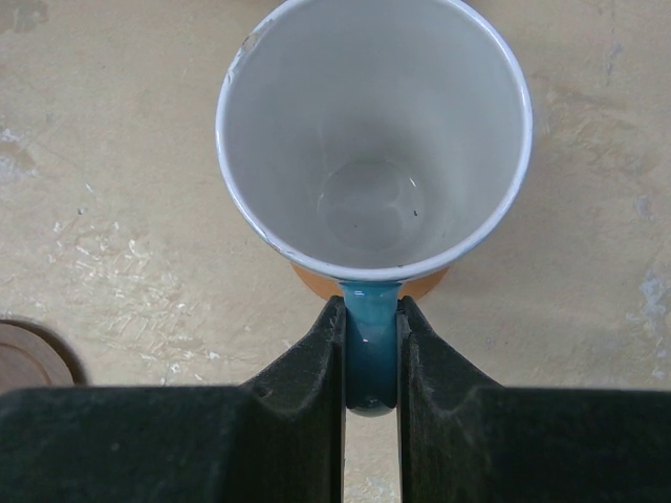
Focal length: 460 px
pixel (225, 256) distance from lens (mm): 237
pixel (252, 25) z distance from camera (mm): 249
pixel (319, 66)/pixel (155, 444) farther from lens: pixel (319, 66)
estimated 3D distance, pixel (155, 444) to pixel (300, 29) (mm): 120
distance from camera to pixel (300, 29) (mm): 126
